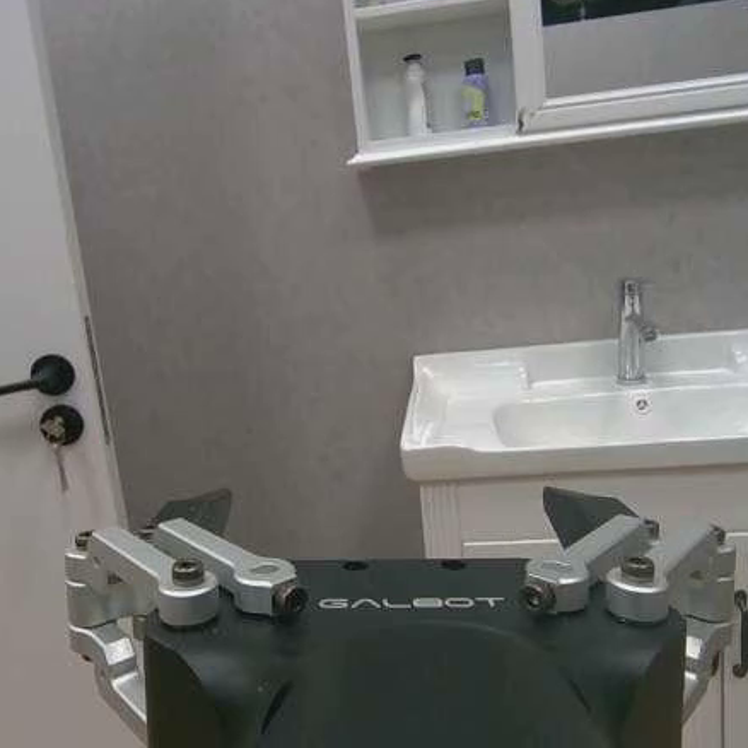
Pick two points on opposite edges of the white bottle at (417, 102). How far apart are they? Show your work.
Real size ≈ 14.3 cm
Edges: (413, 55), (420, 135)
Size in the image = √((420 − 413)² + (135 − 55)²) = 80 px
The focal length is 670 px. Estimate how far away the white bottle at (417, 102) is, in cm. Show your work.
Distance = focal length × real size ÷ size in the image = 670 × 14.3 ÷ 80 = 119.8 cm
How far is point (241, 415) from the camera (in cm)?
139.8
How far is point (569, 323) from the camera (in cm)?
126.6
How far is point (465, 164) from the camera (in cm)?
122.2
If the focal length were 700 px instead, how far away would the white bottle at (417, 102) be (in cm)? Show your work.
Distance = focal length × real size ÷ size in the image = 700 × 14.3 ÷ 80 = 125.1 cm
